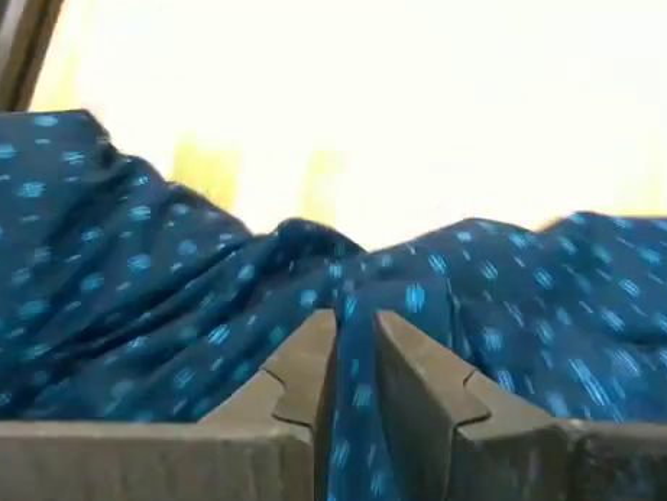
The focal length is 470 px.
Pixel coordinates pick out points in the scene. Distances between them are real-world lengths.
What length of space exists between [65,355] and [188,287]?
44 mm

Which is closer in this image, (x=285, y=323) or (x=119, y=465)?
(x=119, y=465)

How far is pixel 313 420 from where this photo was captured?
60mm

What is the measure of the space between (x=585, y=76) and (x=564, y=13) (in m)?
0.031

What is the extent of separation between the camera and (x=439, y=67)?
0.203 metres

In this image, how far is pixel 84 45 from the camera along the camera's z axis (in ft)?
0.651

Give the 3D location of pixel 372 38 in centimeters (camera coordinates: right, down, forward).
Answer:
(1.7, -9.2, 20.5)

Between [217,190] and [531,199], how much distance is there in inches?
5.06

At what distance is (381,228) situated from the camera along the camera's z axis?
19.0cm

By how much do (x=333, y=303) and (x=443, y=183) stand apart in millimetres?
75

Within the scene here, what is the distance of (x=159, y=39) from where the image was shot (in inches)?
7.89

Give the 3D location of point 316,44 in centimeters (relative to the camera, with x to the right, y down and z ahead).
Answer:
(-0.8, -9.0, 20.3)

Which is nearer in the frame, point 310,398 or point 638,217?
point 310,398

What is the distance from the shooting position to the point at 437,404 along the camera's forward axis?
0.067 m

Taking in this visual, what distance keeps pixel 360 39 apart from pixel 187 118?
8.2cm

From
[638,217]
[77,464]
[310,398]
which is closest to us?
[77,464]

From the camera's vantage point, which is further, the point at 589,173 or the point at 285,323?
the point at 589,173

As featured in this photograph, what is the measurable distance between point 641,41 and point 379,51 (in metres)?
0.115

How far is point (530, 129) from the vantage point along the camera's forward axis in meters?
0.200

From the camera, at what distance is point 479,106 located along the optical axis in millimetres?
201

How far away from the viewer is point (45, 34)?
19.8 centimetres

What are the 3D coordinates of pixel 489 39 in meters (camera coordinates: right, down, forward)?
(0.068, -0.092, 0.207)

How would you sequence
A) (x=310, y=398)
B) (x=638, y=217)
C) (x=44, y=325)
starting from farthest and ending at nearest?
(x=638, y=217), (x=44, y=325), (x=310, y=398)
